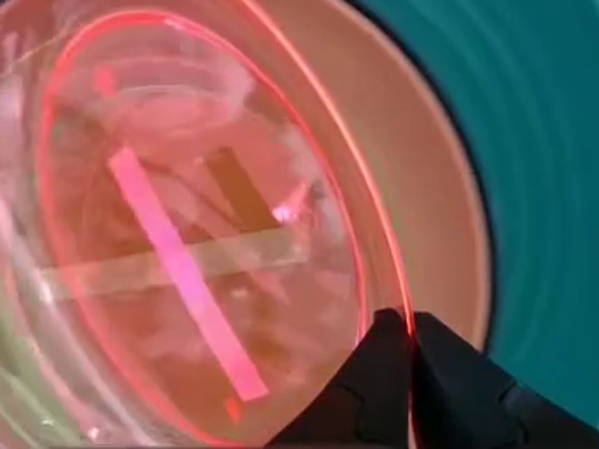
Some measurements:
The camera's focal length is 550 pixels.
**Question:** Say the depth of the spot at (502, 426).
**Answer:** 2.4 inches, roughly.

**Question:** Is the spot at (388, 334) farther from the camera than the spot at (380, 403), or is it the other way around?
**Answer:** The spot at (388, 334) is deeper.

**Question:** Is the spot at (426, 369) at a shallower depth than the spot at (548, 274)?
**Answer:** Yes

**Question:** Looking at this photo, what's the depth of the spot at (444, 347)?
**Answer:** It's about 3.3 inches away.

**Question:** Looking at this photo, what's the depth of the spot at (550, 262)?
**Answer:** 6.7 inches from the camera.

